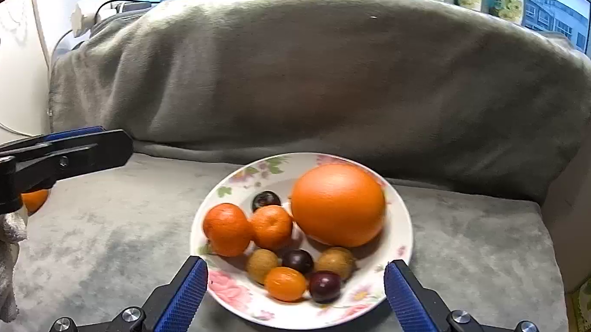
Let's figure out how wide the orange at x=338, y=201 is.
a. 71 mm
b. 113 mm
a
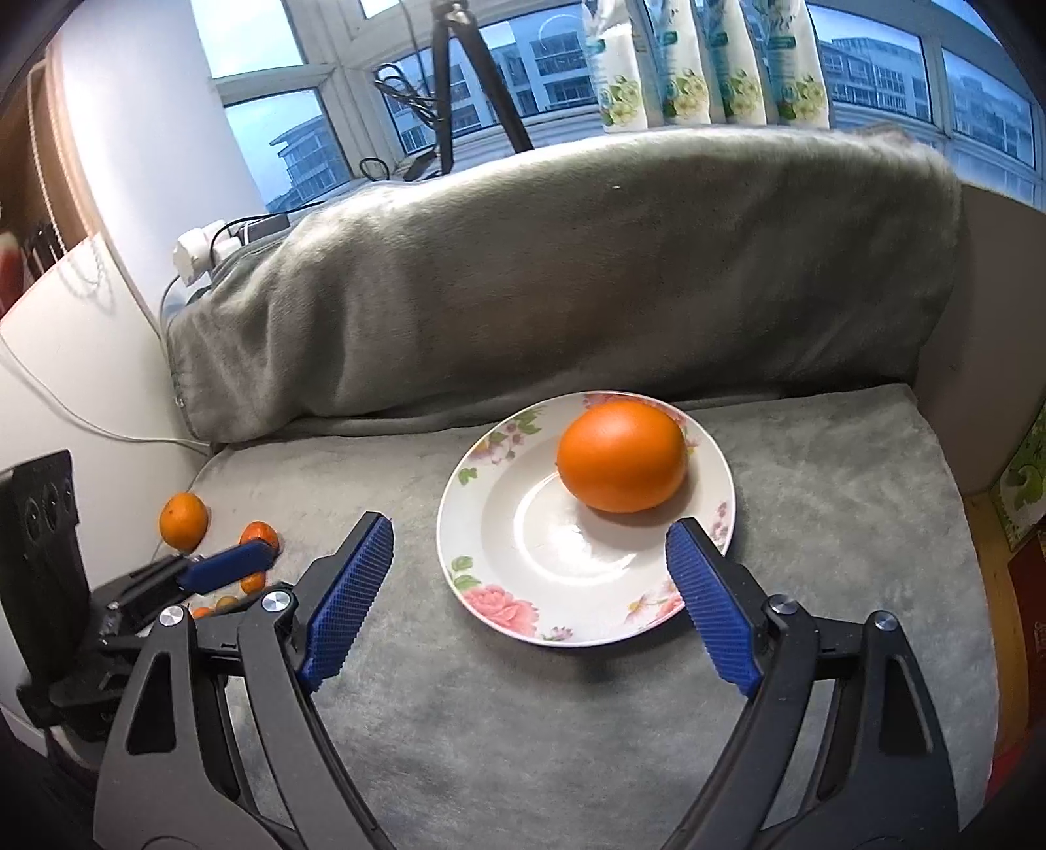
Let's figure out how wide the large round orange fruit at x=622, y=452 is.
a. 72 mm
b. 126 mm
a
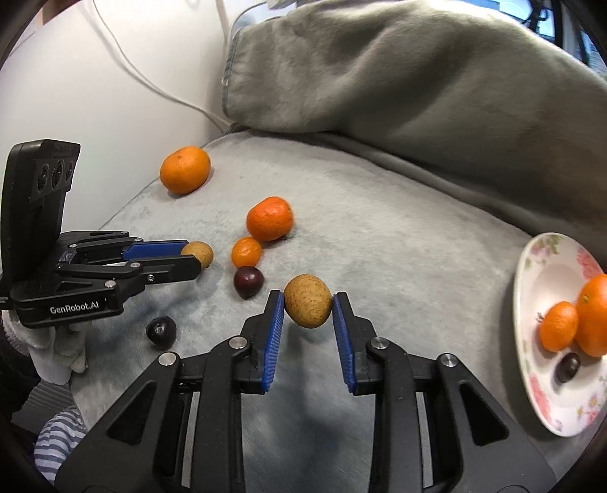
Let's figure out how wide the dark round fruit at x=249, y=280 is.
a. 7 mm
b. 23 mm
c. 42 mm
d. 12 mm
b
